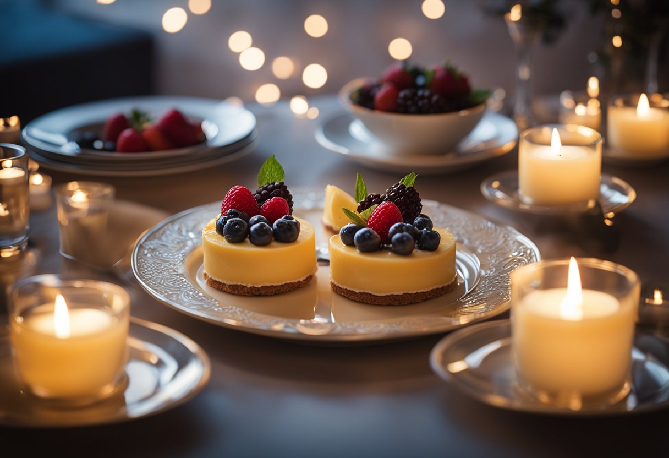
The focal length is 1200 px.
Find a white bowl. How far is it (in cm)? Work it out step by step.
Location: (412, 126)
Edges: (340, 102), (465, 135)
Size in pixels = √((465 - 340)² + (135 - 102)²) = 129 px
Actual size ≈ 11.6 cm
Distance = focal length × actual size / size in pixels = 1200 × 11.6 / 129 = 107.9 cm
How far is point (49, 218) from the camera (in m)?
0.991
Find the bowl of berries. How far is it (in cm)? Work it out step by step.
Location: (415, 107)
Edges: (339, 101), (483, 111)
Size in pixels = √((483 - 339)² + (111 - 101)²) = 144 px
Actual size ≈ 13.0 cm
Distance = focal length × actual size / size in pixels = 1200 × 13.0 / 144 = 108.3 cm
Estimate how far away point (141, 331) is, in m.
0.762
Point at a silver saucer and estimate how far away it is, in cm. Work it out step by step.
Location: (513, 201)
Edges: (481, 192), (635, 200)
Size in pixels = √((635 - 481)² + (200 - 192)²) = 154 px
Actual size ≈ 12.7 cm
Distance = focal length × actual size / size in pixels = 1200 × 12.7 / 154 = 99.0 cm
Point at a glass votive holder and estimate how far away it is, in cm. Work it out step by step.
Location: (574, 330)
Edges: (572, 259), (576, 409)
Size in pixels = √((576 - 572)² + (409 - 259)²) = 150 px
Actual size ≈ 9.0 cm
Distance = focal length × actual size / size in pixels = 1200 × 9.0 / 150 = 72.0 cm
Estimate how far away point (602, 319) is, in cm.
70.2
